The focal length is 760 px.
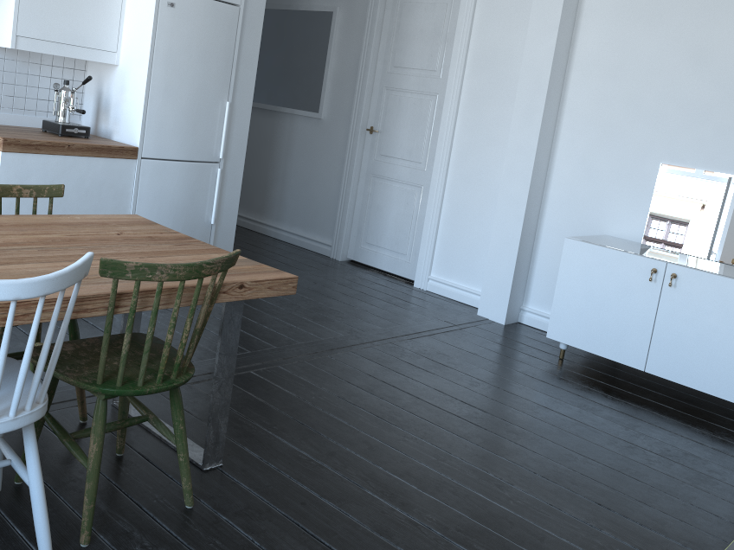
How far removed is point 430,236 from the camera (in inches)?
228

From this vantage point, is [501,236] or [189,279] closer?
[189,279]

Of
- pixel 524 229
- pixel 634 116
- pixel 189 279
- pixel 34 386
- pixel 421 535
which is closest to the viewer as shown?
pixel 34 386

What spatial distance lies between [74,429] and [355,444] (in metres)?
1.05

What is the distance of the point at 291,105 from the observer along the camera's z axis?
22.1ft

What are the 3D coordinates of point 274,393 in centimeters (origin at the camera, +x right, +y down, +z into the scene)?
(-41, 52, 344)

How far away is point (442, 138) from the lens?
5654 millimetres

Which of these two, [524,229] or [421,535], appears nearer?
[421,535]

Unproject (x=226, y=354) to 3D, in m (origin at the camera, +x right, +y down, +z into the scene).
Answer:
(-0.48, 0.27, 2.61)

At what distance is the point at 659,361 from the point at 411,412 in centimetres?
155

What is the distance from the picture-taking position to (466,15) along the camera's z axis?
5.44 m

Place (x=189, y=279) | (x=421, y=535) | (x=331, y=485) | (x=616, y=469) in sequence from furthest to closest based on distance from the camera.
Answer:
1. (x=616, y=469)
2. (x=331, y=485)
3. (x=421, y=535)
4. (x=189, y=279)

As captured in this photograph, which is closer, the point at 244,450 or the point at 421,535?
the point at 421,535

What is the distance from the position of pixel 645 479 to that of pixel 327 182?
13.0 ft

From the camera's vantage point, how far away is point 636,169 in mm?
4741

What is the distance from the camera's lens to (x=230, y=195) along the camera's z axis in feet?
16.6

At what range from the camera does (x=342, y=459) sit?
2.92m

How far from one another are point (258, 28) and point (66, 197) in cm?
168

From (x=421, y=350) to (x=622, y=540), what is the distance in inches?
72.7

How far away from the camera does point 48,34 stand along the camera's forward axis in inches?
162

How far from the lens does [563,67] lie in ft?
16.3

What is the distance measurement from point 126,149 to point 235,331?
2146mm

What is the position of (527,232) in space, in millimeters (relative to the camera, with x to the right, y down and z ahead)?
(1080, -290, 5142)
